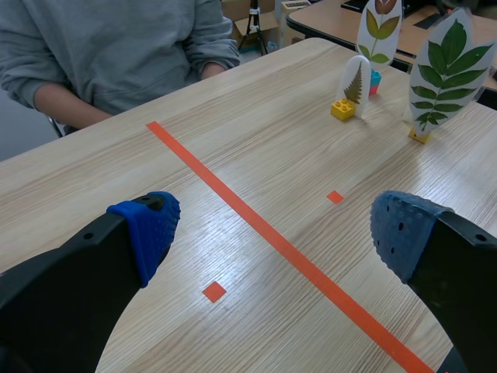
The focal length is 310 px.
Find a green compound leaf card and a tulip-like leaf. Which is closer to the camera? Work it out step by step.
Green compound leaf card: pixel (446, 66), depth ≈ 42.2 cm
Tulip-like leaf: pixel (382, 31), depth ≈ 53.4 cm
Depths: 42.2 < 53.4
Closer to the camera: green compound leaf card
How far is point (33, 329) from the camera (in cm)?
6.2
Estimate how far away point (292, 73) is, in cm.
68.1
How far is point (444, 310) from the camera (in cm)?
8.8
